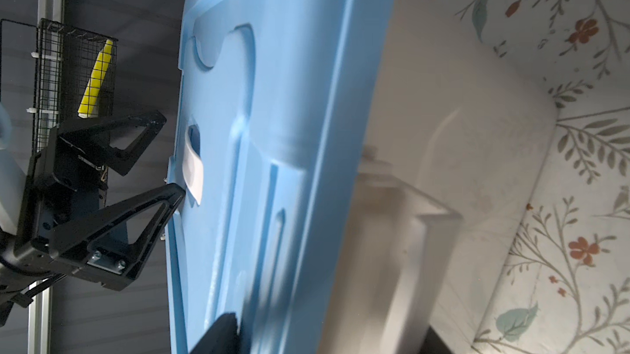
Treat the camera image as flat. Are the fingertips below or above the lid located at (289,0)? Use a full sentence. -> The fingertips appear below the lid located at (289,0) in the camera image.
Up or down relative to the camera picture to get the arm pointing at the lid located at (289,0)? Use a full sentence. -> In the wrist camera frame, the gripper points at the lid located at (289,0) by going up.
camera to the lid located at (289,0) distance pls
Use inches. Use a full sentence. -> From where the picture was taken, the lid located at (289,0) is about 2.5 in away.
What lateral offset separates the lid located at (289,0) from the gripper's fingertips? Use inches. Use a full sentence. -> The lateral offset of the lid located at (289,0) from the gripper fingertips is 0.2 in to the left.
